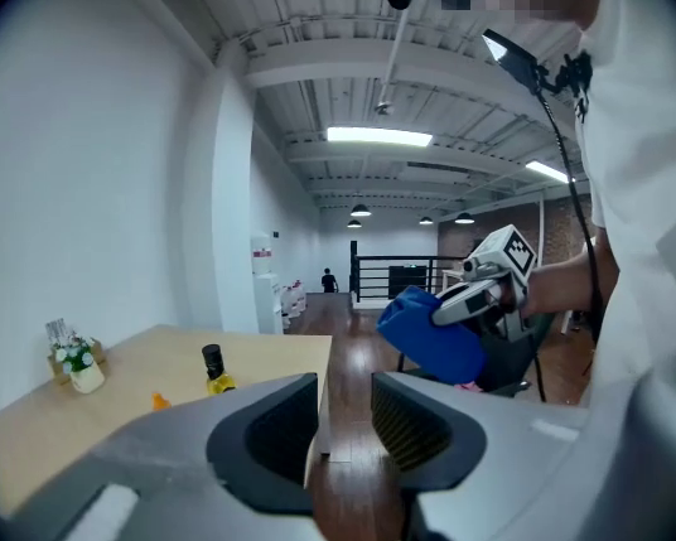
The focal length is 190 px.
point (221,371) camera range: 1.0 feet
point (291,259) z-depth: 11.6 feet
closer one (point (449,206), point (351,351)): Point (351,351)
